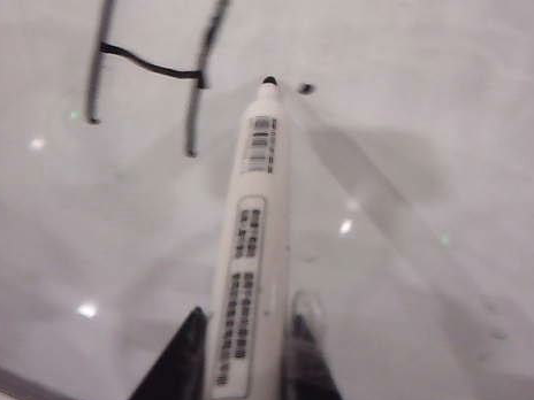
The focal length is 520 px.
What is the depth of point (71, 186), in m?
0.225
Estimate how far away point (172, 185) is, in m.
0.212
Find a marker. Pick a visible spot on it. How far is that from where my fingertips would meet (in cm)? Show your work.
Where the fingertips would meet: pixel (240, 330), depth ≈ 9.6 cm
Marker: pixel (245, 330), depth ≈ 9.0 cm
Ahead = object depth − fingertip depth = 9.0 − 9.6 = -0.6 cm
Right of the fingertips ≈ 0.1 cm
Down from the fingertips ≈ -0.2 cm
Distance = √(ahead² + right² + down²) = √((-0.6)² + 0.1² + (-0.2)²) = 0.6 cm
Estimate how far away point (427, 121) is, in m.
0.176
